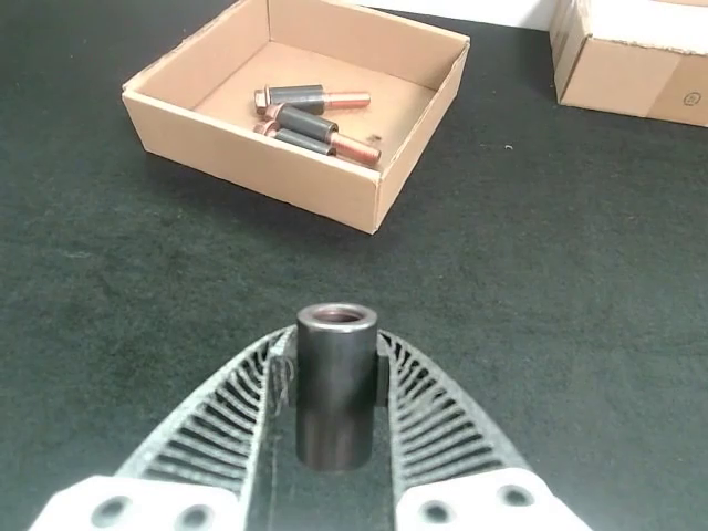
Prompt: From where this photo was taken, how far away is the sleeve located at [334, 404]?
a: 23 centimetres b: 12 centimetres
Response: b: 12 centimetres

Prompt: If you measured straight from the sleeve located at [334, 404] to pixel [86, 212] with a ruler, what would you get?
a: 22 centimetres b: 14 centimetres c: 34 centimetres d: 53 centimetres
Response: a: 22 centimetres

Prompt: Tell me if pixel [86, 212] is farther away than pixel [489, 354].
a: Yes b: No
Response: a: Yes

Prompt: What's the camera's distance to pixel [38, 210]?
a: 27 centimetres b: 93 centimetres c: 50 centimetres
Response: a: 27 centimetres

